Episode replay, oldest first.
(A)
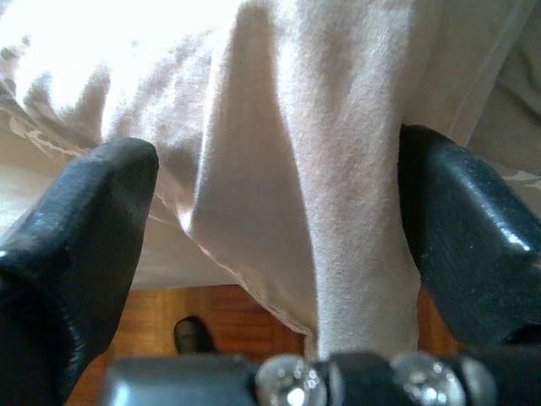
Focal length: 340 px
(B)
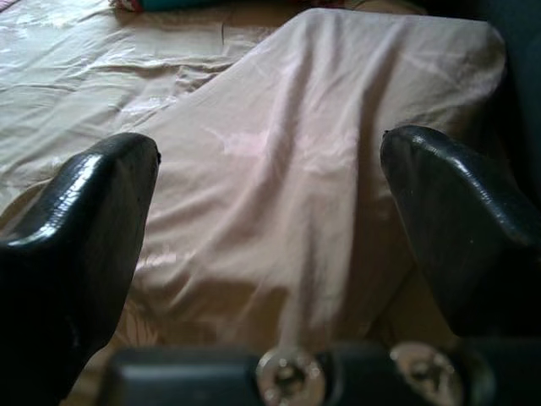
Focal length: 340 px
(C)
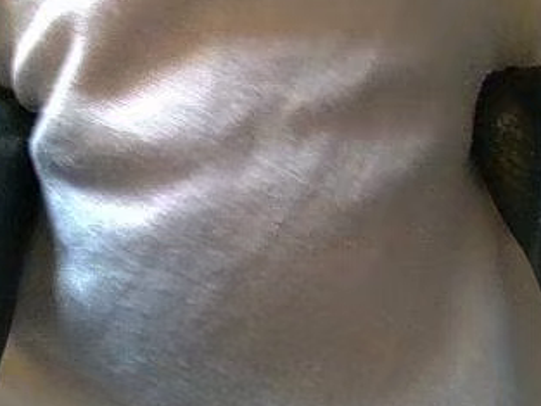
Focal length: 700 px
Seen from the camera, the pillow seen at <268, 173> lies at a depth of 0.072 metres.
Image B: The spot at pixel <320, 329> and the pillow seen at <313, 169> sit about 0.145 metres from each other.
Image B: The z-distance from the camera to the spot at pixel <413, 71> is 0.423 metres.
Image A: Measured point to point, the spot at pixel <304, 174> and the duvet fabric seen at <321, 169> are 0.005 metres apart.
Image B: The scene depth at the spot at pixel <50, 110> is 0.631 metres.
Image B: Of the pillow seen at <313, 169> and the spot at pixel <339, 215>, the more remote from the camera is the pillow seen at <313, 169>.
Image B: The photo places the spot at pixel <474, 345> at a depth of 0.058 metres.
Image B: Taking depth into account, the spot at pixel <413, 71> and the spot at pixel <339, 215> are 0.268 metres apart.
